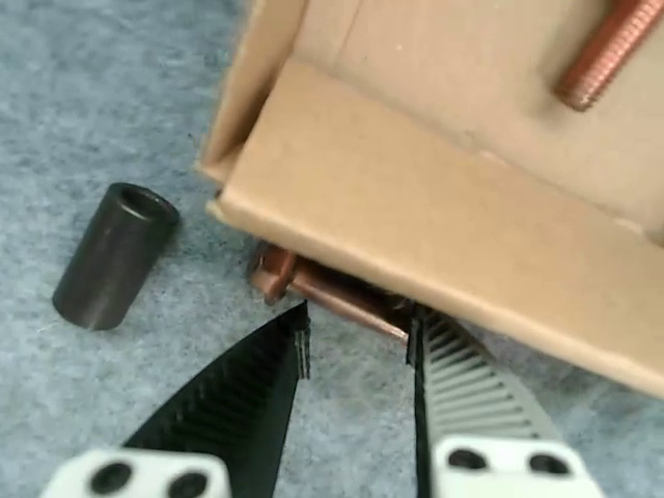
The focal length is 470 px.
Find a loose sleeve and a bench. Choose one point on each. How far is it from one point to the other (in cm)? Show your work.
Loose sleeve: pixel (112, 257), depth ≈ 10.9 cm
Bench: pixel (94, 94), depth ≈ 11.1 cm
Gap in the image plane ≈ 3.9 cm
Depth gap = 11.1 − 10.9 = 0.2 cm
Total distance = √(gap in the image plane² + depth gap²) = √(3.9² + 0.2²) = 3.9 cm
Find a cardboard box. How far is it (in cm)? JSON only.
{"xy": [436, 218], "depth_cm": 8.3}
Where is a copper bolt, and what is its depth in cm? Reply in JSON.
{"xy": [316, 289], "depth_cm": 12.2}
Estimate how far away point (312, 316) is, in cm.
13.2
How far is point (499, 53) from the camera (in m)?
0.11
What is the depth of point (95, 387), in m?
0.14
